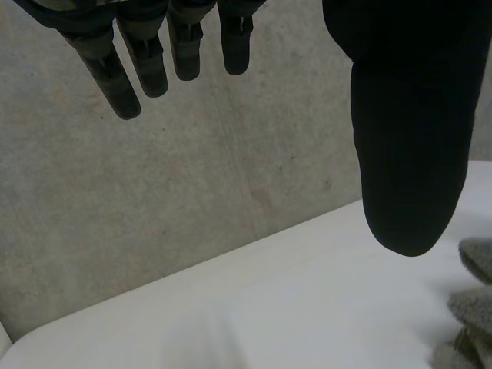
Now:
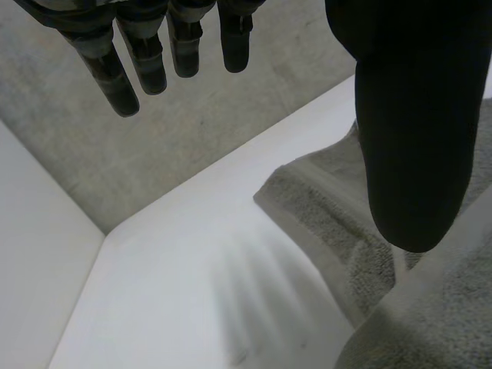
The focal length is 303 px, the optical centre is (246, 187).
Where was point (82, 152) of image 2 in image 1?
[18, 240]
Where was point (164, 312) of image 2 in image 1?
out of view
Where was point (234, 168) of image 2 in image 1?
[184, 299]
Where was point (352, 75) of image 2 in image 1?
[327, 212]
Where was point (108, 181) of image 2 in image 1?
[38, 276]
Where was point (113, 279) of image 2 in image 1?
out of view
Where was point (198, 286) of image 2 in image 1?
out of view
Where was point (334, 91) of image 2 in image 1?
[307, 228]
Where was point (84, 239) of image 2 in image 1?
out of view
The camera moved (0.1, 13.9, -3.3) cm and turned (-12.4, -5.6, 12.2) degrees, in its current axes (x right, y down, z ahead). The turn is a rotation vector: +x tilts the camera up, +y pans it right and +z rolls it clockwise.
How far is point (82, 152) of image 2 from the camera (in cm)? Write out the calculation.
In image 1: (18, 240)
Lens distortion: small
With the camera's turn undone = (18, 240) rotated by (12.4, 5.6, -12.2) degrees = (75, 213)
Parallax in y = 213 - 152 = 61 px
Pixels from centre = 213 - 187 = 26 px
Depth = (focal length * move down - pixels from centre * move ahead) / parallax = (303 * 13.9 - 26 * (-3.3)) / 61 = (4211.7 - (-85.8)) / 61 = 4297.5 / 61 = 70.5 cm
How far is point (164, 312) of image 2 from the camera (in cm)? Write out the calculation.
In image 1: out of view, so can't triangulate
Depth ~ 34.6 cm
